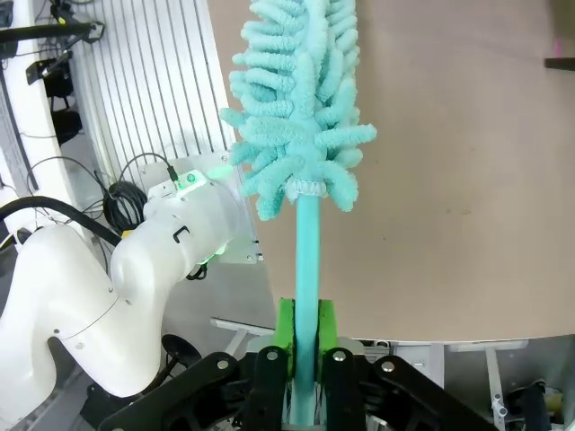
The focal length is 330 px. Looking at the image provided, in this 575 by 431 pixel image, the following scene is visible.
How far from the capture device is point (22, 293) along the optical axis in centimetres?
26.9

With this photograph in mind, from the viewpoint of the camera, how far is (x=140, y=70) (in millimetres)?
574

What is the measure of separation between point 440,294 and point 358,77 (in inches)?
11.90

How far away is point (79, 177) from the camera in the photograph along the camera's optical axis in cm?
70.7

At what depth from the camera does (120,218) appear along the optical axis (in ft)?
2.495

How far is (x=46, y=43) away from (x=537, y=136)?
88.7 cm

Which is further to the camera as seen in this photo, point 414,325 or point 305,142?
point 414,325

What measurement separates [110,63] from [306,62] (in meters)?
0.661

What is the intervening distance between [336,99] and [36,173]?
0.866 m

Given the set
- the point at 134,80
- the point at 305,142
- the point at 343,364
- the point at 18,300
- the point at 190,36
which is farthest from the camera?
the point at 134,80

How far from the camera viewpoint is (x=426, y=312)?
0.432 meters

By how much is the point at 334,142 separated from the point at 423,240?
0.305 meters

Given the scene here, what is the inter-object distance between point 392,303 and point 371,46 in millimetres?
343

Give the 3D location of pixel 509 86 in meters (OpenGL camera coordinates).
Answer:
(0.238, 0.144, -0.262)

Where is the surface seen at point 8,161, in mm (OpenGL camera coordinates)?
(-797, 186, -708)

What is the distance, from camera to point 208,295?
1759 millimetres

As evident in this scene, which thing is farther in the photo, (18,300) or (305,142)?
(18,300)

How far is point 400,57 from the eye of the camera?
30.0cm

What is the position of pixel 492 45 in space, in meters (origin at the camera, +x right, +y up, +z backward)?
(0.217, 0.184, -0.250)

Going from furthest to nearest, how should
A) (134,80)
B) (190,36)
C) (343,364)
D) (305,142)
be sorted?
(134,80), (190,36), (305,142), (343,364)

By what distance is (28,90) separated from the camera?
561 mm

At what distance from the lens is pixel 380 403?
96mm
